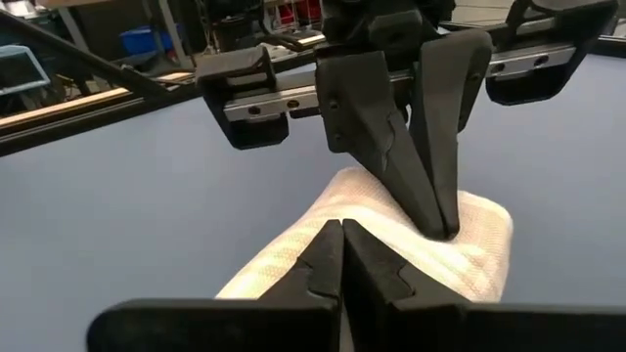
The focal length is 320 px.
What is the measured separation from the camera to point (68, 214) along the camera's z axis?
213mm

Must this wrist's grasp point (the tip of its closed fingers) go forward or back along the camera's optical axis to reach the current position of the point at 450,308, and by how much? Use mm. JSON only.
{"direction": "back", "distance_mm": 70}

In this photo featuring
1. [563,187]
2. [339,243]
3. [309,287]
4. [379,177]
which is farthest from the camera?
[563,187]

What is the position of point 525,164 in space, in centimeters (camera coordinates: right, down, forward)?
(14.1, -0.9, 21.0)

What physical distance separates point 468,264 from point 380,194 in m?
0.037

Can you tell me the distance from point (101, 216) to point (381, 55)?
20.1cm

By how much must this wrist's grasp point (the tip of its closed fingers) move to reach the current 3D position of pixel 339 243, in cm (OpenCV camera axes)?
(-0.4, -0.1, -2.4)

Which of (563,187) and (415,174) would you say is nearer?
(415,174)

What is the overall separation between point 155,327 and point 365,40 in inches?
4.94

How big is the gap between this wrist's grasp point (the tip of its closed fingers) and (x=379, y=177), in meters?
0.025

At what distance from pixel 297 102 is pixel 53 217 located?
188 mm

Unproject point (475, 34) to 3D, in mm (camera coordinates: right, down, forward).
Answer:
(64, -57, 126)

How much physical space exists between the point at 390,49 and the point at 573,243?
0.440 ft

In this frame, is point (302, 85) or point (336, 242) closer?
point (336, 242)

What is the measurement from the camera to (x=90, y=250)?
18.5 cm

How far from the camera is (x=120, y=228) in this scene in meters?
0.197

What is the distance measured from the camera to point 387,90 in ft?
0.389

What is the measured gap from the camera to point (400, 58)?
13.1cm

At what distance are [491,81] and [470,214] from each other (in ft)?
0.286

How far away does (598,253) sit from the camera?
0.153m

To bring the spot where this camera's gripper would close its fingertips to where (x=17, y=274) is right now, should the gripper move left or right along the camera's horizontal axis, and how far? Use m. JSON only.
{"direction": "left", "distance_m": 0.175}

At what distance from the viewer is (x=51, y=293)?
6.44 inches

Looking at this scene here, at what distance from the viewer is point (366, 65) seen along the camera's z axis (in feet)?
0.398

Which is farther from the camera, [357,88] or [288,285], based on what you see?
[357,88]

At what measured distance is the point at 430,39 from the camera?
130 mm

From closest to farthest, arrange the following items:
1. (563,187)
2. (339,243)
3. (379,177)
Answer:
1. (339,243)
2. (379,177)
3. (563,187)

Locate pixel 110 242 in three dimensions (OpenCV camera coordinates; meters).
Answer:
(-0.122, 0.039, 0.189)
